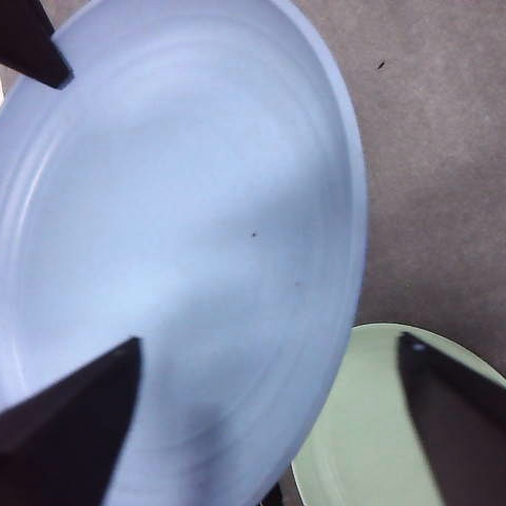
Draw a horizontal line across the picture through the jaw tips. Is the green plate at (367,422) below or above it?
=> Below.
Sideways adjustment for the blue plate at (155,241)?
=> 0.040 metres left.
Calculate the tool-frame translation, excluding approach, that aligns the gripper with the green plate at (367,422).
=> 0.074 metres right, 0.174 metres down.
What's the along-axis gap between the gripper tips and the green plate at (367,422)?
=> 0.179 metres.
